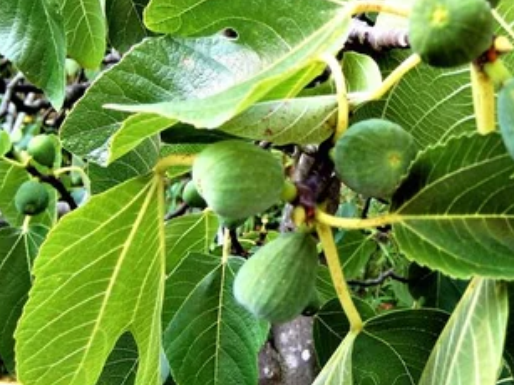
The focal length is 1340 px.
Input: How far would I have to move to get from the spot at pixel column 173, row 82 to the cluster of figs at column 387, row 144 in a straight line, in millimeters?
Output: 145 mm.
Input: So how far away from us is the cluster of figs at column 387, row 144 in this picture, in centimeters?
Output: 57.8 cm.
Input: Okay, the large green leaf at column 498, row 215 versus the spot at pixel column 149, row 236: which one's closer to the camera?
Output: The large green leaf at column 498, row 215.
